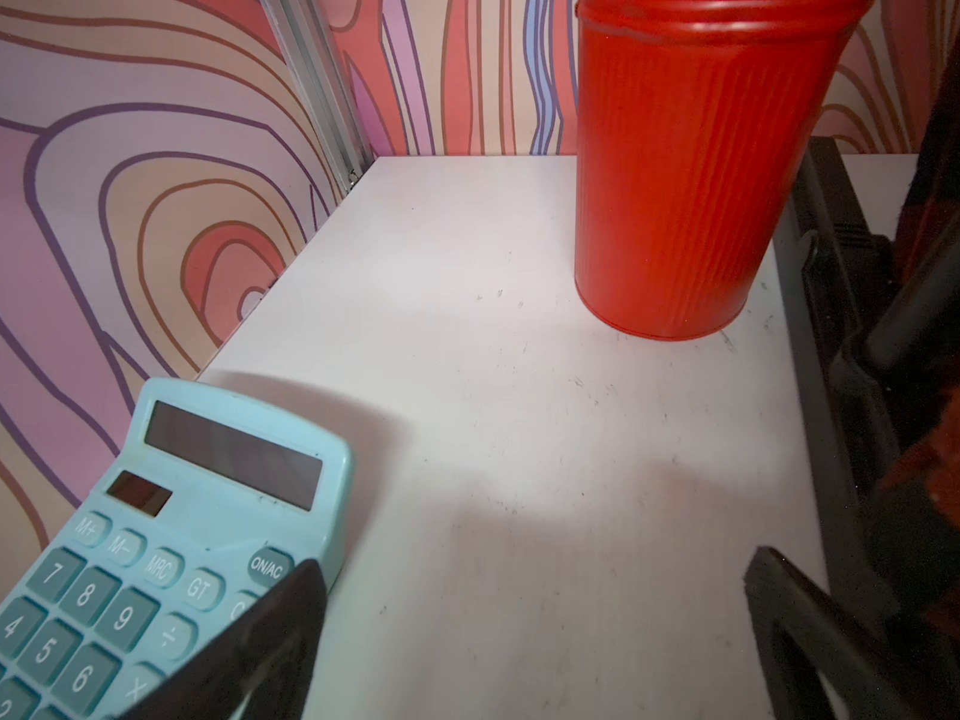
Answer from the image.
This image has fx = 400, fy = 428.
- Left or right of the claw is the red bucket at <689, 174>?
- Right.
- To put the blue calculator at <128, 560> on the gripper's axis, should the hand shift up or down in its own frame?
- It's down.
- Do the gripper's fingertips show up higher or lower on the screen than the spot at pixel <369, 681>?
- In the image, the gripper's fingertips appear higher than the spot at pixel <369, 681>.
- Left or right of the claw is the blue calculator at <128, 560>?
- Left.
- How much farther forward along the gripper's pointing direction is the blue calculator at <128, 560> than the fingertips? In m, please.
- Still 0.040 m.
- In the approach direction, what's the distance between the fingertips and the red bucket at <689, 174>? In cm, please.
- Estimated 11.3 cm.
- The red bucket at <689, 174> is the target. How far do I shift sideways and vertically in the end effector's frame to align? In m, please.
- The gripper should go 0.068 m right and 0.075 m up.
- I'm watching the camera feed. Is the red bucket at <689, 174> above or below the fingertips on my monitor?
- In the 2D image, the red bucket at <689, 174> is above the fingertips.
